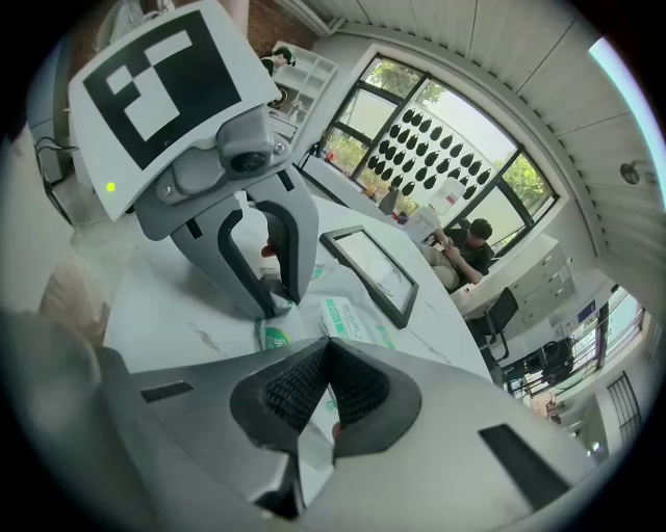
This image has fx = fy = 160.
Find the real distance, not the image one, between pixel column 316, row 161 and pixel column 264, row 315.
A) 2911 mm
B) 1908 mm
A) 2911 mm
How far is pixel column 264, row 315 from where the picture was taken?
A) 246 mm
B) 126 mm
B) 126 mm
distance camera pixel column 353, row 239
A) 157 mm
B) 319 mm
B) 319 mm
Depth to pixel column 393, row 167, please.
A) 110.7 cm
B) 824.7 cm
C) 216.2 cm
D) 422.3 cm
C) 216.2 cm
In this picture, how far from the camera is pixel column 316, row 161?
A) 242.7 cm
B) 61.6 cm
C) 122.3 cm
A) 242.7 cm
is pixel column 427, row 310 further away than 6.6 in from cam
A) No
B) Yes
B) Yes
